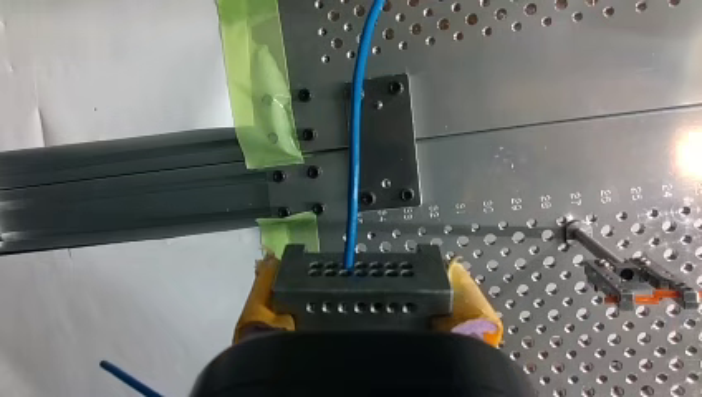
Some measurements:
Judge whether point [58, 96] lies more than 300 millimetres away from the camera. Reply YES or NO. YES
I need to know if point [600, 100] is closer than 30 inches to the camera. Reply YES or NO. YES
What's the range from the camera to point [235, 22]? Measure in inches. Point [235, 22] sits about 15.5 inches away.
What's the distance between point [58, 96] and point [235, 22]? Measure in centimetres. Roughly 17.9 centimetres.
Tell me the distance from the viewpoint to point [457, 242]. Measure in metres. It's 0.381 metres away.
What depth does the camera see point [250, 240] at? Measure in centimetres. I'd say 41.6 centimetres.
